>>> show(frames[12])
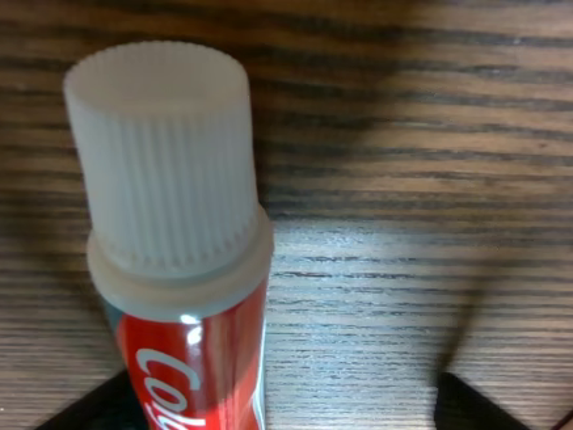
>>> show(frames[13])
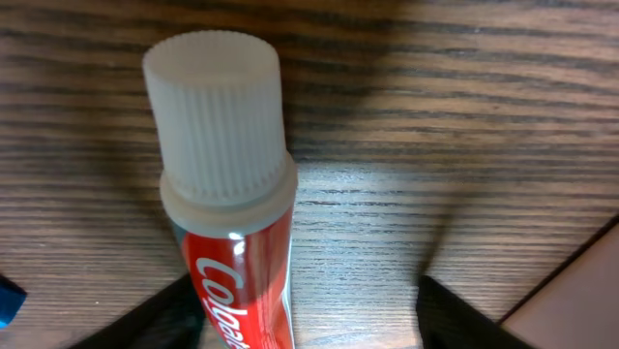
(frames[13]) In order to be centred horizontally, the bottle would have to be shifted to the right.
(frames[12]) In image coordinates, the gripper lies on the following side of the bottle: right.
